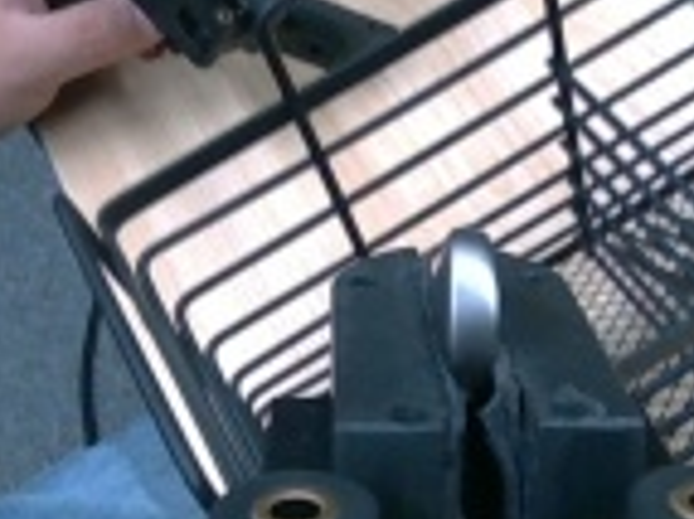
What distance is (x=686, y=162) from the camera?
31.4 cm

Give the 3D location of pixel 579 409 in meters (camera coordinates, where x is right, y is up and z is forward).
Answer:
(0.017, -0.011, 0.076)

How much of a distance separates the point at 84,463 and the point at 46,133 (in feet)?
0.405

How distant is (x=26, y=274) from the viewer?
49.65 inches

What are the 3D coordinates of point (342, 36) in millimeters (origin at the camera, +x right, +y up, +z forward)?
(-1, 73, 347)

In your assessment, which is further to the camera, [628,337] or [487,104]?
[487,104]

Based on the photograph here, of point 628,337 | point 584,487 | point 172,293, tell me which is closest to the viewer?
point 584,487

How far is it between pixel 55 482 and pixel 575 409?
331 millimetres

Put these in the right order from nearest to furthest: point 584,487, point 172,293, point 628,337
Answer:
1. point 584,487
2. point 628,337
3. point 172,293

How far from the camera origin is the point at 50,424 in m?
1.137

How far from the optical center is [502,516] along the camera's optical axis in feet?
0.268

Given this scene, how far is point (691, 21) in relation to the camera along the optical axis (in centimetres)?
34.8

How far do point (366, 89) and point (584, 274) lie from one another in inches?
4.56

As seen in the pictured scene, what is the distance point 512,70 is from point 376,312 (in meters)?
0.284

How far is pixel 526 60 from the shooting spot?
1.197ft

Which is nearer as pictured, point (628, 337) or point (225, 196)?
point (628, 337)

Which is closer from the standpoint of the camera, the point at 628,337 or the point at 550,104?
the point at 628,337

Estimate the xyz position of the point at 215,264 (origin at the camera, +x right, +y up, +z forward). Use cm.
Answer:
(-4.3, -0.2, 34.8)

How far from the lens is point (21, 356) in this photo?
1198 mm

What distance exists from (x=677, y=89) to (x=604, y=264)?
7.2cm

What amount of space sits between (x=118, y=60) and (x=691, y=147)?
193 millimetres

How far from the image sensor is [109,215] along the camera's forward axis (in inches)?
7.50

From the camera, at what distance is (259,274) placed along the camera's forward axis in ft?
1.122
